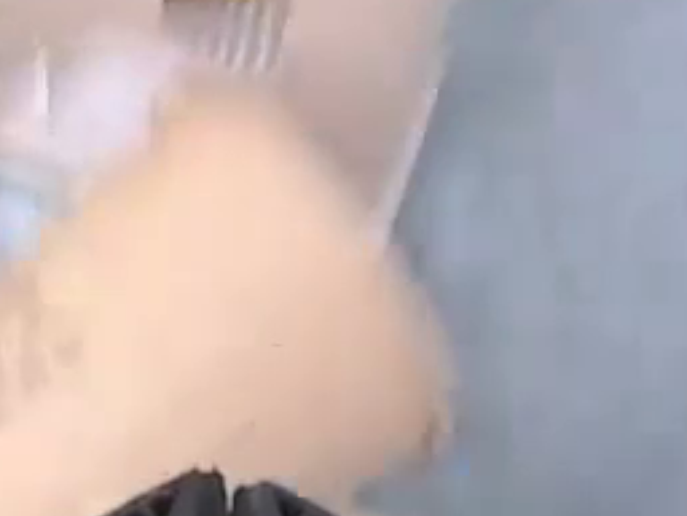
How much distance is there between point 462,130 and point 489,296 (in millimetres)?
45

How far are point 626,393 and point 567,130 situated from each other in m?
0.07

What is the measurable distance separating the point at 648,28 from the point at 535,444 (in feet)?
0.40

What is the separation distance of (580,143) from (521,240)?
0.03 m

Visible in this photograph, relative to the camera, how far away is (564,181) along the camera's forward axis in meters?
0.28

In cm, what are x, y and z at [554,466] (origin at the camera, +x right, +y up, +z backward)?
(4.3, -4.3, -24.6)

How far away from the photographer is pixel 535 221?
27.6 cm

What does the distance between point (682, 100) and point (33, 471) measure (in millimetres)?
197

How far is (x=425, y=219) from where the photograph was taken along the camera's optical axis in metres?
0.27

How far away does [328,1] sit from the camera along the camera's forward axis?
0.613 ft

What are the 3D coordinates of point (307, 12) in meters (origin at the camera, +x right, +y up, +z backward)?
(-0.006, 0.038, -0.190)

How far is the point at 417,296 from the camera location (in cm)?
26.0

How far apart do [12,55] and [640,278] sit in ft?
0.47

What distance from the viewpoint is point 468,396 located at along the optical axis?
25.1 cm

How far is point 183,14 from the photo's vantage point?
0.660 ft

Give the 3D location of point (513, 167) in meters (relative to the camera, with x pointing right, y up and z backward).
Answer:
(0.040, 0.021, -0.283)

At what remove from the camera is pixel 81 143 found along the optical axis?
24.0 centimetres

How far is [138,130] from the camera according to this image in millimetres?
229
